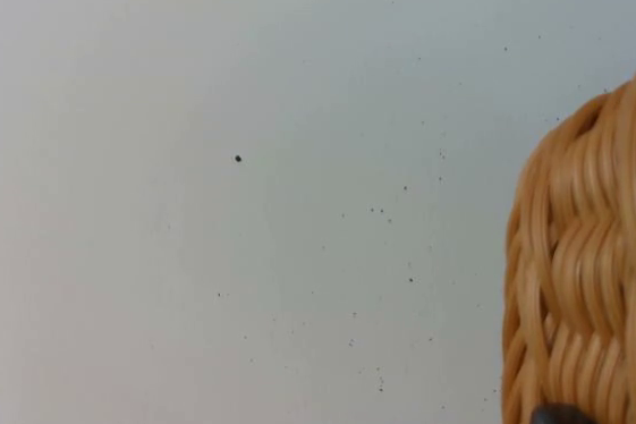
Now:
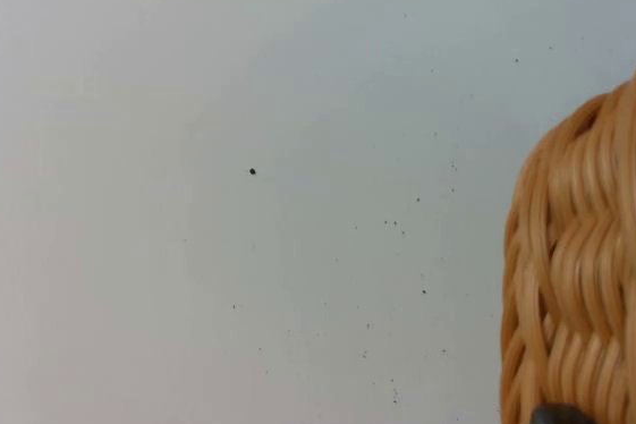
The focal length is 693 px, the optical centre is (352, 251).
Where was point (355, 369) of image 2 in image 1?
[342, 358]
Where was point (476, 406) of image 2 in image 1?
[463, 395]
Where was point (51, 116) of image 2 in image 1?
[36, 104]
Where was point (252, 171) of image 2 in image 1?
[238, 158]
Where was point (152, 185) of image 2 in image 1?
[138, 174]
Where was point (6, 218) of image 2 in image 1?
out of view
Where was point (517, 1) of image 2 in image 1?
out of view
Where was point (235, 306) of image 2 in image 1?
[221, 296]
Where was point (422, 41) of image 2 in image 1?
[411, 30]
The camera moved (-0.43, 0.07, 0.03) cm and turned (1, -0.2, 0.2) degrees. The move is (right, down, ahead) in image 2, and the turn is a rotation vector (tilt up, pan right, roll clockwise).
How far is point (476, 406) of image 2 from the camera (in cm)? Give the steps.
Match in image 1: (463, 395)
Lens distortion: small
Corrected for the turn = (463, 395) rotated by (-1, 0.2, -0.2) degrees = (466, 407)
Disparity in x = 466 − 476 = -10 px
Pixels from centre = 466 − 352 = 114 px
Depth = (focal length × move right − pixels from centre × move ahead) ÷ disparity = (693 × (-0.43) − 114 × 0.03) ÷ (-10) = (-297.99 − 3.42) ÷ (-10) = -301.41 ÷ (-10) = 30.1 cm
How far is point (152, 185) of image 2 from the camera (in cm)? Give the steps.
Match in image 1: (138, 174)
Lens distortion: small
Corrected for the turn = (138, 174) rotated by (-1, 0.2, -0.2) degrees = (141, 187)
Disparity in x = 141 − 152 = -11 px
Pixels from centre = 141 − 352 = -211 px
Depth = (focal length × move right − pixels from centre × move ahead) ÷ disparity = (693 × (-0.43) − (-211) × 0.03) ÷ (-11) = (-297.99 − (-6.33)) ÷ (-11) = -291.66 ÷ (-11) = 26.5 cm
